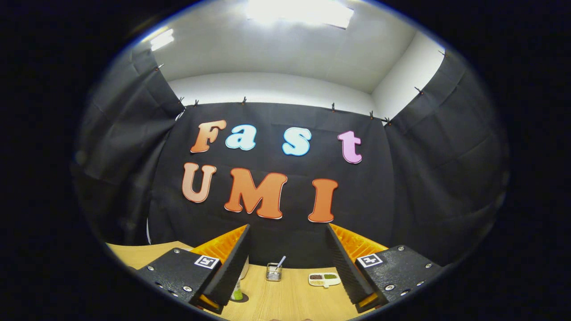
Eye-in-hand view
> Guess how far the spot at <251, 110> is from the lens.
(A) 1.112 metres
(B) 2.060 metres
A
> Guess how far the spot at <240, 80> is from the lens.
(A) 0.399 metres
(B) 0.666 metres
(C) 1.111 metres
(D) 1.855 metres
D
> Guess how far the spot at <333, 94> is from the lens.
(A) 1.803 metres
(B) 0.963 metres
A
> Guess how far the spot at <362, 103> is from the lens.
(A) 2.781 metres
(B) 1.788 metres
B
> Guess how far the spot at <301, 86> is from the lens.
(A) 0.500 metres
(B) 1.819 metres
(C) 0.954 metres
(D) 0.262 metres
B
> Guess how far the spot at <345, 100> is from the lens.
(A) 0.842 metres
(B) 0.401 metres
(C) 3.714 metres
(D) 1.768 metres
D
